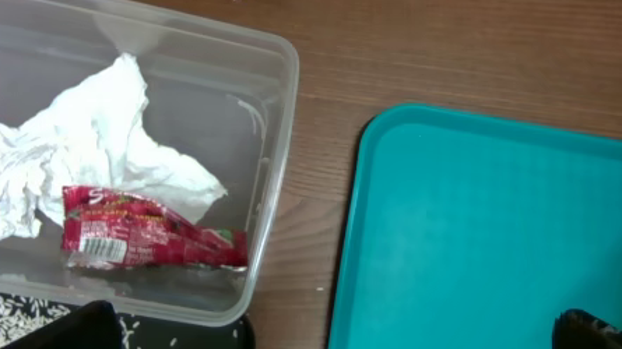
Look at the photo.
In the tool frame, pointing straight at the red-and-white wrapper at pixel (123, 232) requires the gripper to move down.
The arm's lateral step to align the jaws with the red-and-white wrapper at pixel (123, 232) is 15 centimeters to the left.
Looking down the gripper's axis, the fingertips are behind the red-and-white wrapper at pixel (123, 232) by 20 centimeters.
